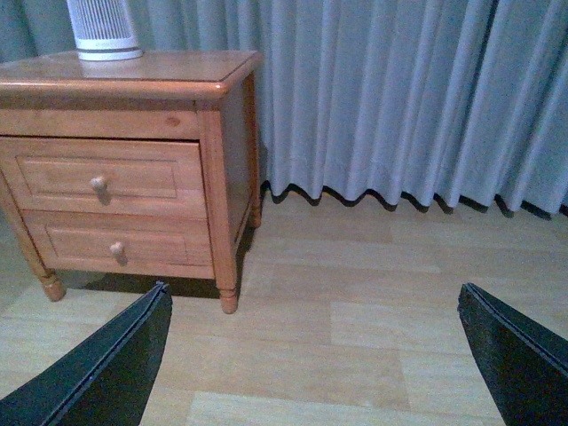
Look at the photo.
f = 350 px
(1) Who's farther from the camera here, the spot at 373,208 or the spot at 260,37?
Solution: the spot at 373,208
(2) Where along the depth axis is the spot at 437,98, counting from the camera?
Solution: roughly 92.9 cm
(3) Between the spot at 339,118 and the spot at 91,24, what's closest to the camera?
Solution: the spot at 91,24
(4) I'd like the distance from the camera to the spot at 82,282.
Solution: roughly 86.7 cm
